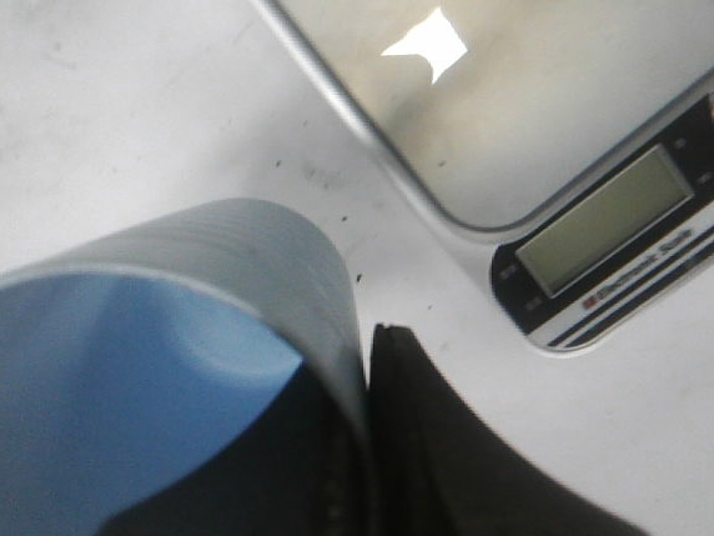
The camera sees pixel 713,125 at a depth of 18 cm.
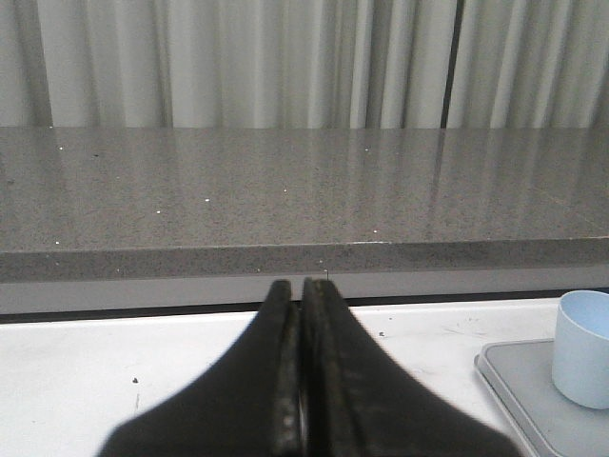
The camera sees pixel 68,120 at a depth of 115 cm.
